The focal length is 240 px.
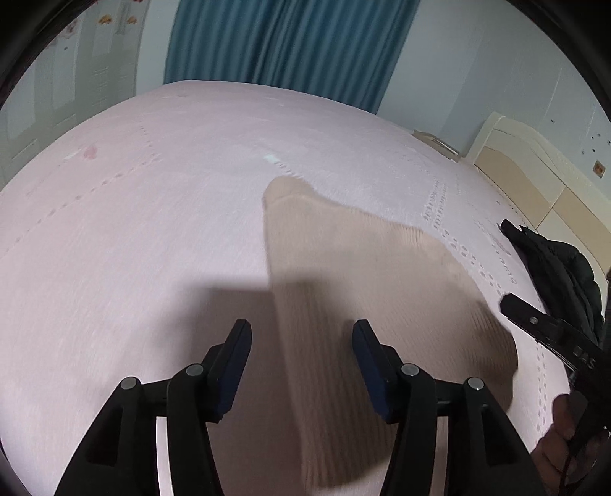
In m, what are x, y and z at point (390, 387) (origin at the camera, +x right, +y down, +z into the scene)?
(0.031, 0.043, 0.071)

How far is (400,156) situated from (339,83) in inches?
55.98

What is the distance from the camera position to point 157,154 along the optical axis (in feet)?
1.091

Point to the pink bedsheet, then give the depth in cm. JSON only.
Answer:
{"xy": [134, 228], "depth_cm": 21.8}

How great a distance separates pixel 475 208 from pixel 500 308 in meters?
0.651

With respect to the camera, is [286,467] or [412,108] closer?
[286,467]

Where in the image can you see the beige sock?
(344, 274)

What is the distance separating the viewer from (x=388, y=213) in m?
0.380

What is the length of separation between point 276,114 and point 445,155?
3.396 feet

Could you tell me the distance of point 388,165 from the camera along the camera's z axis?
56.2cm

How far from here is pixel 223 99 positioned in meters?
0.691

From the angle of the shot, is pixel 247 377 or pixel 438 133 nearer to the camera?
pixel 247 377

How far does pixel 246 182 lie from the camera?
0.326 meters

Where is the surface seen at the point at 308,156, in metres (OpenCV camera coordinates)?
(0.014, -0.224, 0.452)

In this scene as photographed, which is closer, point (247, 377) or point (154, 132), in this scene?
point (247, 377)

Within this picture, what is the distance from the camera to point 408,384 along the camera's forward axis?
69 mm

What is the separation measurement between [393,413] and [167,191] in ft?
1.092

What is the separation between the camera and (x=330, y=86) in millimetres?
1559

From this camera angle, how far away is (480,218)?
567 mm
